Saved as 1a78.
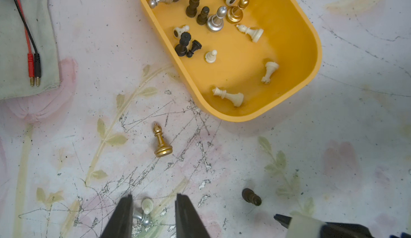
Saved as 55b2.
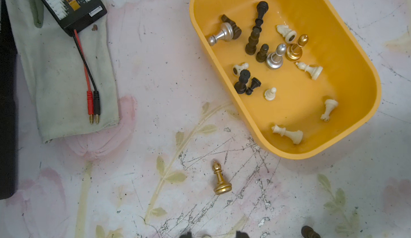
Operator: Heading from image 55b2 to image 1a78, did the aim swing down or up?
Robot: down
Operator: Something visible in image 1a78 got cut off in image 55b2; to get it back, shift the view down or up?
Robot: down
